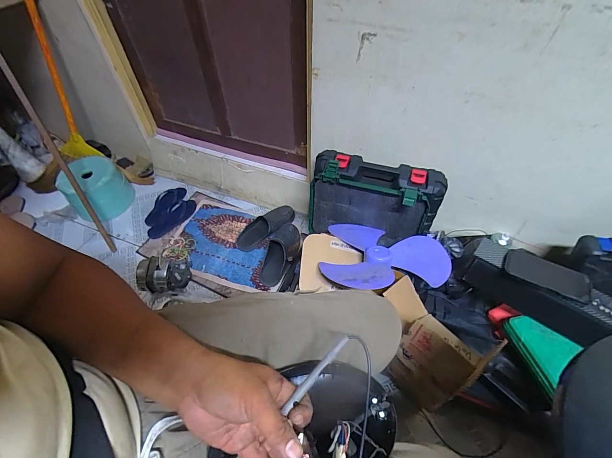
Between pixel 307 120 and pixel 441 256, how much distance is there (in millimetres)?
630

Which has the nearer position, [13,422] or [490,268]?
[13,422]

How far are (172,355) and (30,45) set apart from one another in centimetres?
138.9

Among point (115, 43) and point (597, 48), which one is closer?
point (597, 48)

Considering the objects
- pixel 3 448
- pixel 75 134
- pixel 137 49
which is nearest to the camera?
pixel 3 448

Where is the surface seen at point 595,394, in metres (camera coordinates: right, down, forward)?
(0.235, 0.134, 0.243)

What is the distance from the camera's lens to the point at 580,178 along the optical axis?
800 mm

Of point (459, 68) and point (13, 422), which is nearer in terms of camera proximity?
point (13, 422)

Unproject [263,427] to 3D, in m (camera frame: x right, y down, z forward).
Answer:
(-0.038, 0.178, 0.268)

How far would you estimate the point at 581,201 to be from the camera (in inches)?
33.09

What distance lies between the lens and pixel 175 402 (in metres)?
0.291

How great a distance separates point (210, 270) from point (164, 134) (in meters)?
0.711

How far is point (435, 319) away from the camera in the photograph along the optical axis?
809 millimetres

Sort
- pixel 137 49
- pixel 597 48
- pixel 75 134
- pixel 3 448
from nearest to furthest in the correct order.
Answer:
pixel 3 448 → pixel 597 48 → pixel 137 49 → pixel 75 134

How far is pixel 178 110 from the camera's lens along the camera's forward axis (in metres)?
1.259

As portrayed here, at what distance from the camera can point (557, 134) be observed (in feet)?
2.445

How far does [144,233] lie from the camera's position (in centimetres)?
128.0

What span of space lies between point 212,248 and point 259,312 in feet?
2.745

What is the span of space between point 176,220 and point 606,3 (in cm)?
139.0

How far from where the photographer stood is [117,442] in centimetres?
27.5

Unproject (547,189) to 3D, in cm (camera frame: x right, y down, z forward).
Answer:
(69.2, -11.5, 85.9)

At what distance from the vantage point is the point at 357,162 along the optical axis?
968 millimetres

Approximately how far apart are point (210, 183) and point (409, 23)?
1.025 meters
